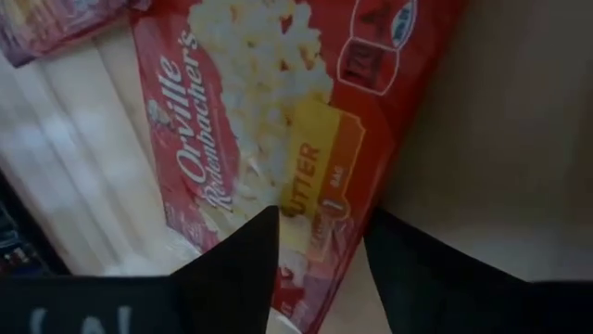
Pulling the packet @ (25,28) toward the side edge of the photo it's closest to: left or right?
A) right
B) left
B) left
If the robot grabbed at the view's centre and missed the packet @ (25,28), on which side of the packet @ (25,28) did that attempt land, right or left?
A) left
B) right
B) right
